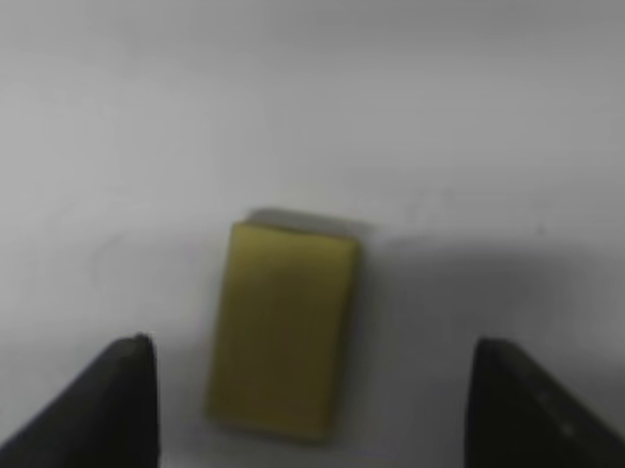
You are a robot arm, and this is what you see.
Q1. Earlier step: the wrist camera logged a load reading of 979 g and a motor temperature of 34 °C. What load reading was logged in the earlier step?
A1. 979 g

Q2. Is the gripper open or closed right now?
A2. The gripper is open.

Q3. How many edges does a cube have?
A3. A cube has 12 edges.

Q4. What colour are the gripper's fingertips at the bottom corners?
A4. The fingertips are black.

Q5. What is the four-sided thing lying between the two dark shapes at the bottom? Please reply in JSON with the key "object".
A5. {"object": "rectangular block"}

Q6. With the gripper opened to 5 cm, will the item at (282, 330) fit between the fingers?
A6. yes

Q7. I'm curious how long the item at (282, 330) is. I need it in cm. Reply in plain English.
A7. 3.7 cm end to end.

